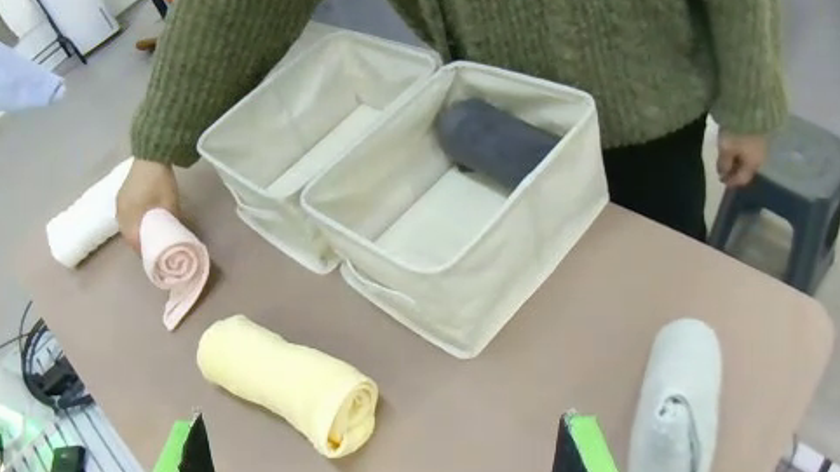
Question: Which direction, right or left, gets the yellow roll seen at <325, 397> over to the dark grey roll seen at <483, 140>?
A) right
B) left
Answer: A

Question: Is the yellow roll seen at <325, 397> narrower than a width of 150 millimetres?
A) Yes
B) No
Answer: A

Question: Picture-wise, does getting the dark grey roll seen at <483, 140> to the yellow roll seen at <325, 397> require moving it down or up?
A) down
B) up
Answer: A

